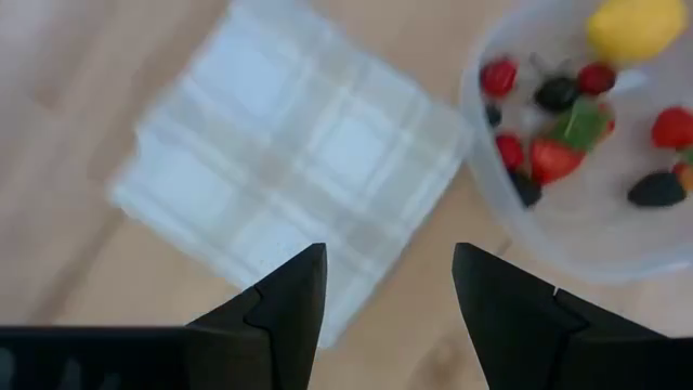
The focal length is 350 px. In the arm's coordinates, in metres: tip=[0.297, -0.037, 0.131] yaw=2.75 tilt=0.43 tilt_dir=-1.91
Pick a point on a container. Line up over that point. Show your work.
Container: pixel (585, 222)
Going straight down, the gripper lands at: (371, 243)
Error right in the image ≈ 0.151 m
Error up in the image ≈ 0.012 m
Image right, in the arm's axes = (cos(yaw), sin(yaw)) = (cos(2.75), sin(2.75)) = (-0.924, 0.382)
Image up, in the arm's axes = (-sin(yaw), cos(yaw)) = (-0.382, -0.924)
Move = error right × image right + error up × image up = 0.151 × (-0.924, 0.382) + 0.012 × (-0.382, -0.924) = (-0.144, 0.047) m
New position = tip + move = (0.297, -0.037) + (-0.144, 0.047) = (0.153, 0.010) m
Length of the move = √((-0.144)² + 0.047²) = 0.151 m
Lined up already (within 0.02 m)? 0.151 ≥ 0.02, so no
